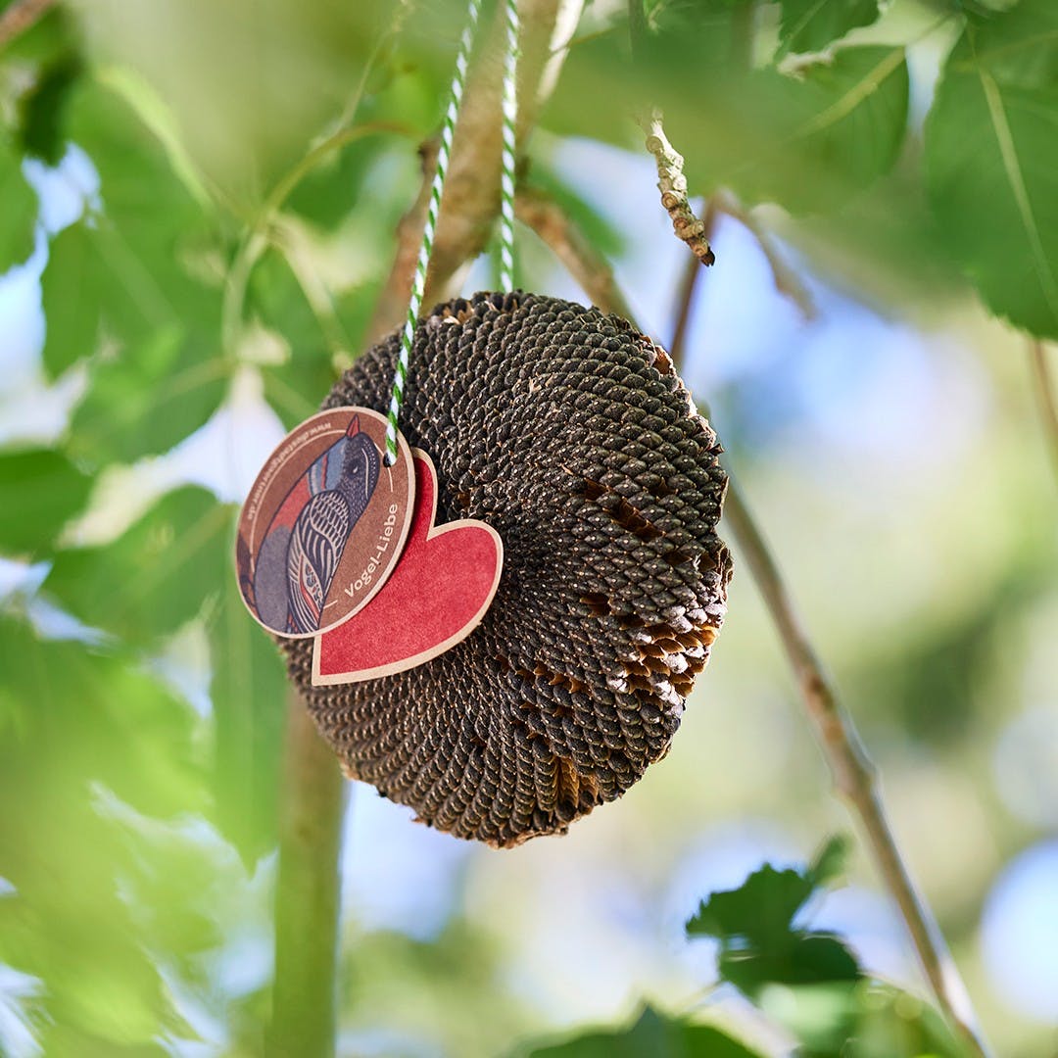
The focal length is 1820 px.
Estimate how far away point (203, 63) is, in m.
0.502
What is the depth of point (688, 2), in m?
0.578
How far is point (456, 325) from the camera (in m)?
0.515
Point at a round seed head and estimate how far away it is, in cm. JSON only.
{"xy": [565, 576], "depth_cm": 48.1}
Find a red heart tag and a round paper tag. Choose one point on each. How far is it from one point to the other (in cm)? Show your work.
Red heart tag: at (418, 597), depth: about 49.2 cm
Round paper tag: at (324, 521), depth: about 51.7 cm
Gap in the image plane: about 3.5 cm
Depth gap = 51.7 - 49.2 = 2.5 cm
Straight-line distance = sqrt(gap in the image plane^2 + depth gap^2) = sqrt(3.5^2 + 2.5^2) = 4.3 cm
